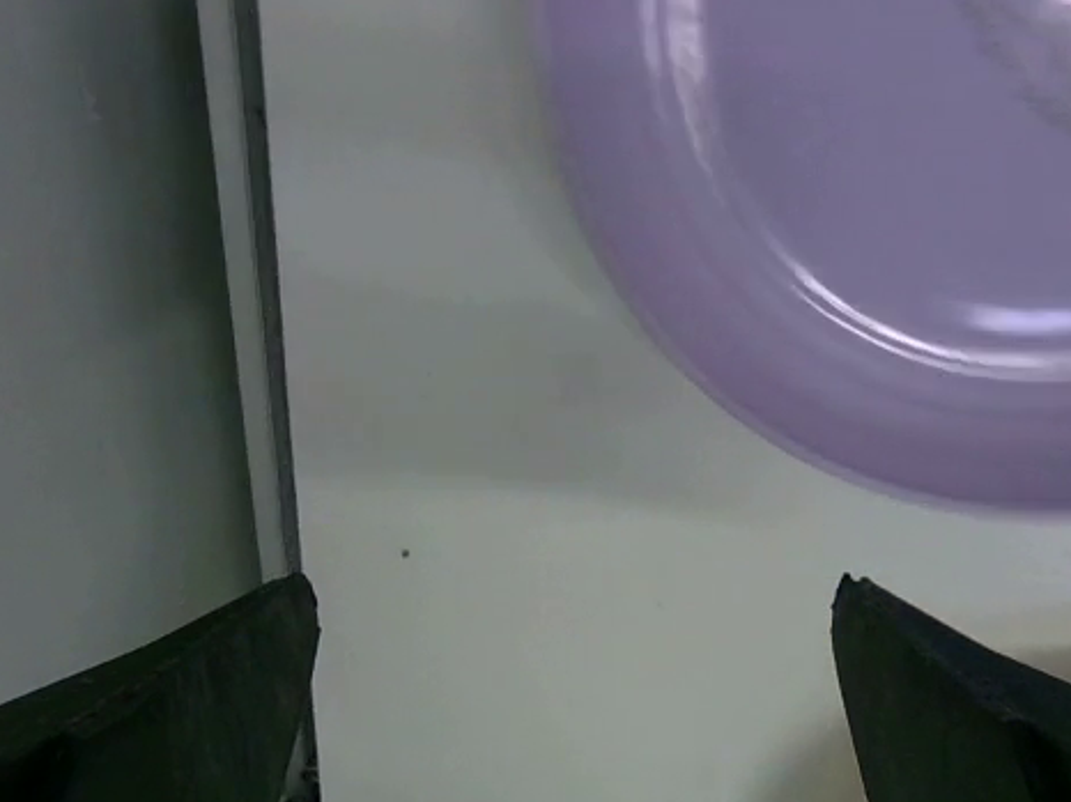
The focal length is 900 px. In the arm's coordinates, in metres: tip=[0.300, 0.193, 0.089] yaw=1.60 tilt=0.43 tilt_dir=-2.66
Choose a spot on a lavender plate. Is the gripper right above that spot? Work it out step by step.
Lavender plate: pixel (973, 212)
Going straight down, the gripper lands at: (646, 412)
Error right in the image ~ 0.066 m
Error up in the image ~ 0.050 m
Image right, in the arm's axes = (cos(yaw), sin(yaw)) = (cos(1.60), sin(1.60)) = (-0.029, 1.000)
Image up, in the arm's axes = (-sin(yaw), cos(yaw)) = (-1.000, -0.029)
Move = error right * image right + error up * image up = 0.066 * (-0.029, 1.000) + 0.050 * (-1.000, -0.029) = (-0.052, 0.065) m
Goal = tip + move = (0.300, 0.193) + (-0.052, 0.065) = (0.248, 0.258) m
Length of the move = sqrt((-0.052)**2 + 0.065**2) = 0.083 m
Lined up (within 0.02 m)? 0.083 >= 0.02, so no
